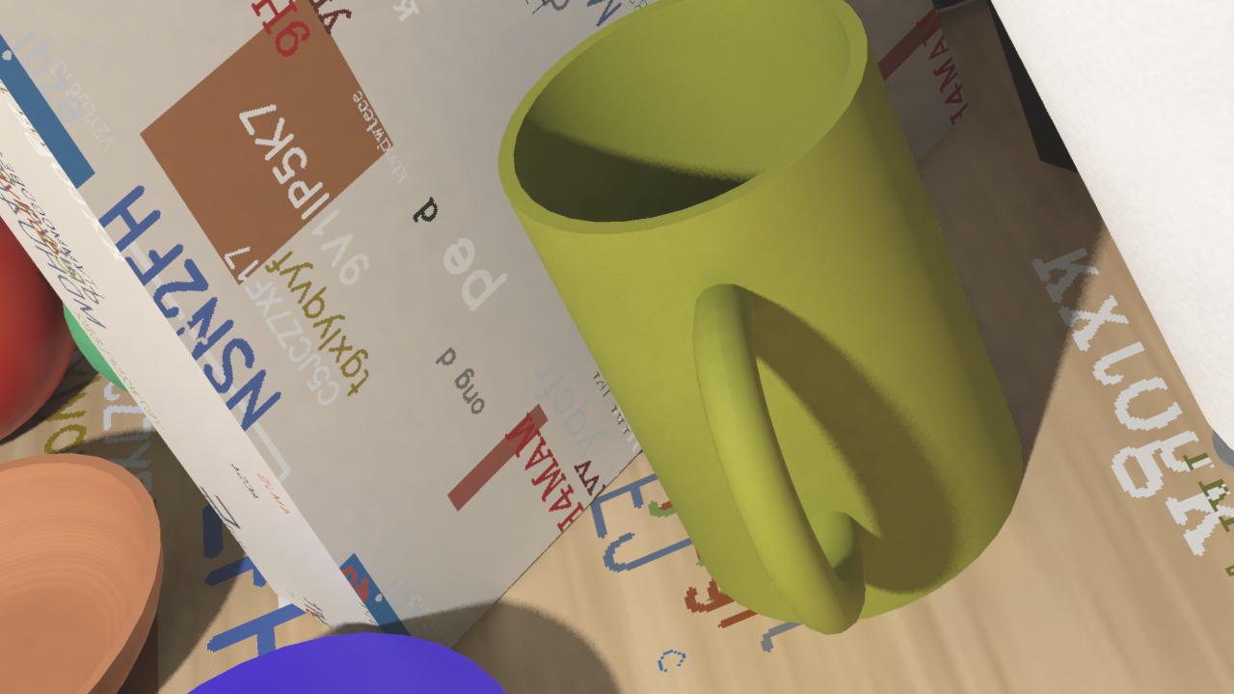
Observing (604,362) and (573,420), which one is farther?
(573,420)

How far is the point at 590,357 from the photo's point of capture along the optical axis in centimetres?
46.5

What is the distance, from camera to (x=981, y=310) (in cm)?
47.5

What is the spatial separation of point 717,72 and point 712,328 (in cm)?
7.8

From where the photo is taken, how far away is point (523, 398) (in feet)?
1.495

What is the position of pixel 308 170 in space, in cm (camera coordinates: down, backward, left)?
(-3.2, -40.5, 5.6)

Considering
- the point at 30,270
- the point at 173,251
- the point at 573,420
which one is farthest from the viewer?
the point at 30,270

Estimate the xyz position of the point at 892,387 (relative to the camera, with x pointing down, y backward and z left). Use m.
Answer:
(0.007, -0.395, -0.049)

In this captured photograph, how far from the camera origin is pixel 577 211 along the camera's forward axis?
0.418 m

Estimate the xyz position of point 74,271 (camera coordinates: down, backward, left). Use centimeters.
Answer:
(-1.4, -41.5, 10.1)

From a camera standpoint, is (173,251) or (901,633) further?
(901,633)

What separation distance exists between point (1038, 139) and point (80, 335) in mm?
230

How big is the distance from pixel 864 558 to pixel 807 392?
43mm

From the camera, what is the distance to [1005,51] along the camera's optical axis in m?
0.483

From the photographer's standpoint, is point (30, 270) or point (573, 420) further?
point (30, 270)

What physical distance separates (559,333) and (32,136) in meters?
0.126

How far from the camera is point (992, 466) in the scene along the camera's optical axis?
42.2 centimetres

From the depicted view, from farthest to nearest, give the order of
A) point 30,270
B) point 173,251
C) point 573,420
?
point 30,270, point 573,420, point 173,251

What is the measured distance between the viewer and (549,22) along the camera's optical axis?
43.3 centimetres

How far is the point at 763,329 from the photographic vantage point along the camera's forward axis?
378 millimetres

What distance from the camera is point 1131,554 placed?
41.2 centimetres

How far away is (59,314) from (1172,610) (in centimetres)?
29.4

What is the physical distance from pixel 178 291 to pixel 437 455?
0.073 metres
